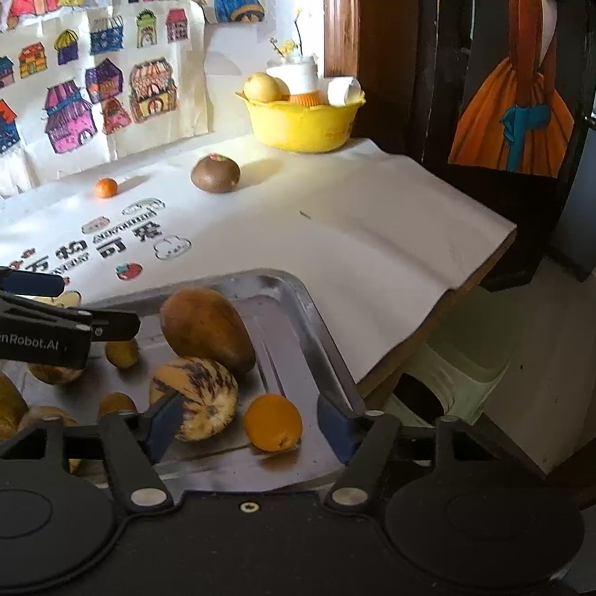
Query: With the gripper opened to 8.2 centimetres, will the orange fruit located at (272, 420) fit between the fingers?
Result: yes
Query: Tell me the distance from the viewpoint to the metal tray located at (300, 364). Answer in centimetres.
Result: roughly 24.2 centimetres
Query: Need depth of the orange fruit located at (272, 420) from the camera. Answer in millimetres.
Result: roughly 183 millimetres
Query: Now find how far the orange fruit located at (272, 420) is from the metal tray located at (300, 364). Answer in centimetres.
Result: roughly 6.7 centimetres
